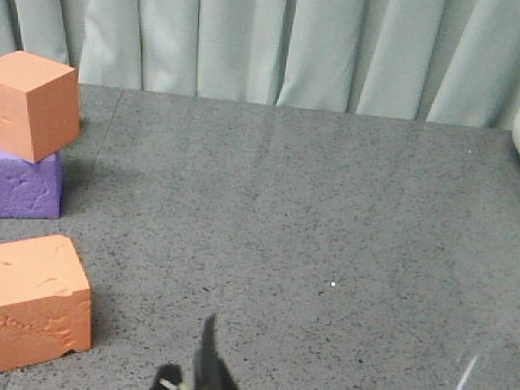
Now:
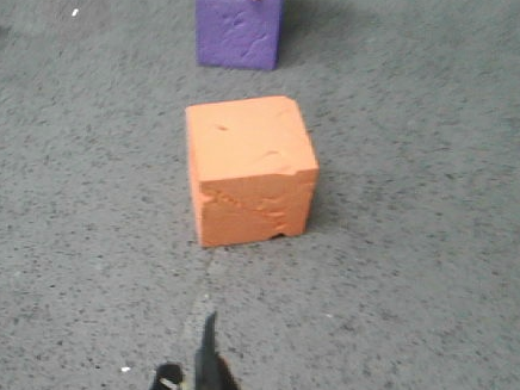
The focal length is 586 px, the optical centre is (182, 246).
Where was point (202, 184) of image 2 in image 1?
out of view
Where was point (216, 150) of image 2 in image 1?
[2, 282]
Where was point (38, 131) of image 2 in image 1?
out of view
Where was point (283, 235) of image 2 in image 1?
[73, 351]
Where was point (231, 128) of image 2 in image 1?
[16, 262]
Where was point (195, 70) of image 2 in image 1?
out of view
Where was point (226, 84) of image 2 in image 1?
[17, 231]
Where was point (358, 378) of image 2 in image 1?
out of view
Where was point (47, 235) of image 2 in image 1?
out of view
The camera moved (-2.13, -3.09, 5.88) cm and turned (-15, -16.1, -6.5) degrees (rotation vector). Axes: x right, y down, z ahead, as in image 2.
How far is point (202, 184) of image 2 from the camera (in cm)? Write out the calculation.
Match in image 1: out of view, so can't triangulate
Depth ≈ 30.5 cm
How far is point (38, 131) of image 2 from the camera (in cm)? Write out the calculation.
Match in image 1: out of view, so can't triangulate
Depth ≈ 41.7 cm
